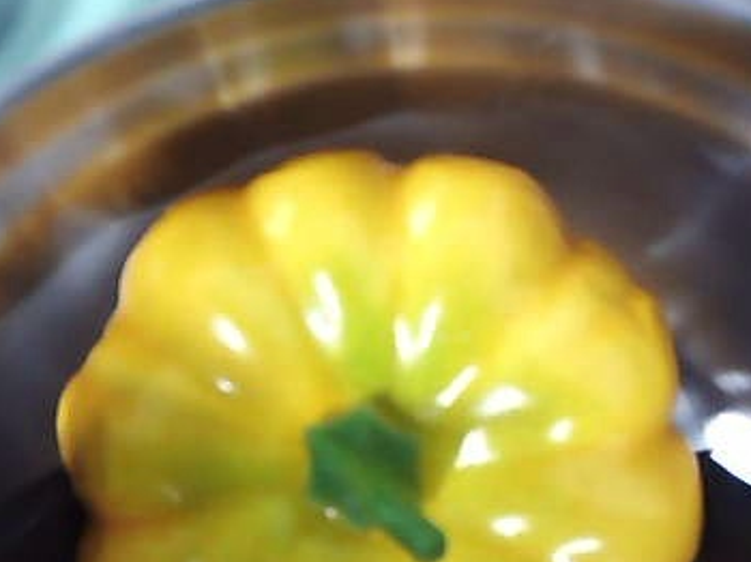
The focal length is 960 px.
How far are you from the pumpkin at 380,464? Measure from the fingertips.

2.3 centimetres

